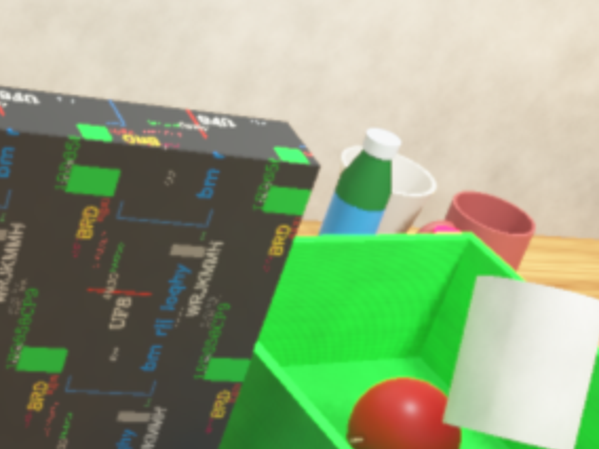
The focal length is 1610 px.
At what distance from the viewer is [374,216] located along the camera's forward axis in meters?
1.387

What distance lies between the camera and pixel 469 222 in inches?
55.57

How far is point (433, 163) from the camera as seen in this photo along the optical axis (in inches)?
70.49

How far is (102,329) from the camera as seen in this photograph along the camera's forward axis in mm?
919

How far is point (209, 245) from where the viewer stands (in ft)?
3.005

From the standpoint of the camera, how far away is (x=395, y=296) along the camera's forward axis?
130.4 centimetres
